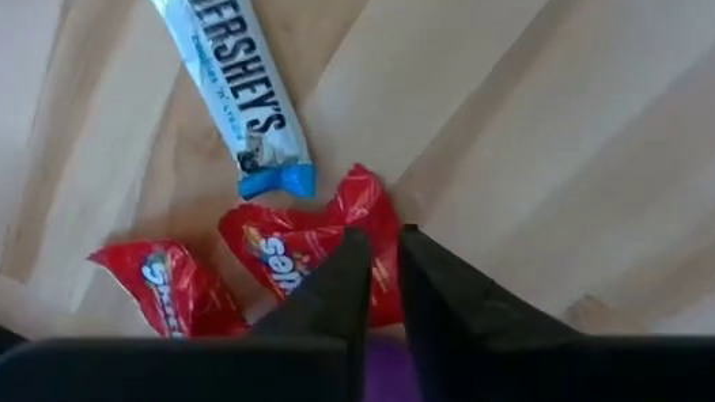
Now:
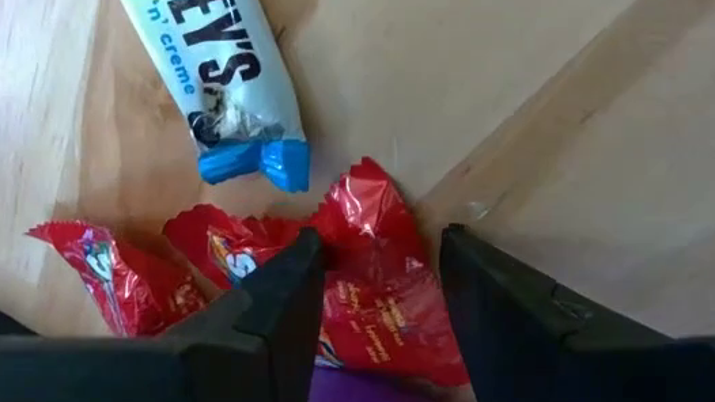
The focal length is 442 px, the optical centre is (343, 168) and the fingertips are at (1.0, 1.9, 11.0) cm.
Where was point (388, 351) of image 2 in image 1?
[376, 297]
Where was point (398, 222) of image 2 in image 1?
[380, 203]
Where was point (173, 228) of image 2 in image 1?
[223, 223]
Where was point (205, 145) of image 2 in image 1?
[246, 173]
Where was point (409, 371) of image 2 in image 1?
[392, 313]
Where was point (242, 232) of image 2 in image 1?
[273, 220]
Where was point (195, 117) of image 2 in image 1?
[241, 154]
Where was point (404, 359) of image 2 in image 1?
[388, 303]
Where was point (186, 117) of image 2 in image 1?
[235, 155]
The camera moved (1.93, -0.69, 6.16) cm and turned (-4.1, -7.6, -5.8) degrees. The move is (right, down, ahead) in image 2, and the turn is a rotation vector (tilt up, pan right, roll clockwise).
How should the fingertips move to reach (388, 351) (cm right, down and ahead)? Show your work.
In image 1: (376, 297)
Lens distortion: small
Corrected for the turn = (376, 297) rotated by (4.1, 7.6, 5.8) degrees = (423, 271)
Shift in y = 271 - 351 = -80 px
Pixels from centre = 271 - 168 = 103 px
Depth = (focal length * move down - pixels from centre * move ahead) / shift = (442 * (-0.69) - 103 * 6.16) / (-80) = (-304.98 - 634.48) / (-80) = -939.46 / (-80) = 11.7 cm
Right of the camera = (x - centre x) * depth / focal length = (388 - 343) * 11.7 / 442 = 1.2 cm
Down from the camera = (y - centre y) * depth / focal length = (351 - 168) * 11.7 / 442 = 4.8 cm
From the fingertips = (right, down, depth) - fingertips = (1.2, 4.8, 11.7) - (1.0, 1.9, 11.0) = (0.2, 2.9, 0.7) cm
Would the fingertips close on that exact spot? no
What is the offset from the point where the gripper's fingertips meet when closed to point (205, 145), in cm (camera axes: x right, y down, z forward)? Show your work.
In image 1: (246, 173)
Lens distortion: small
Corrected for the turn = (246, 173) rotated by (4.1, 7.6, 5.8) degrees = (307, 135)
Shift in x = 307 - 205 = 102 px
Pixels from centre = 307 - 343 = -36 px
Depth = (focal length * move right - pixels from centre * move ahead) / shift = (442 * 1.93 - (-36) * 6.16) / 102 = (853.06 - (-221.76)) / 102 = 1074.82 / 102 = 10.5 cm
Right of the camera = (x - centre x) * depth / focal length = (205 - 343) * 10.5 / 442 = -3.3 cm
Down from the camera = (y - centre y) * depth / focal length = (145 - 168) * 10.5 / 442 = -0.5 cm
From the fingertips = (right, down, depth) - fingertips = (-3.3, -0.5, 10.5) - (1.0, 1.9, 11.0) = (-4.3, -2.4, -0.5) cm
Would the fingertips close on that exact spot? no
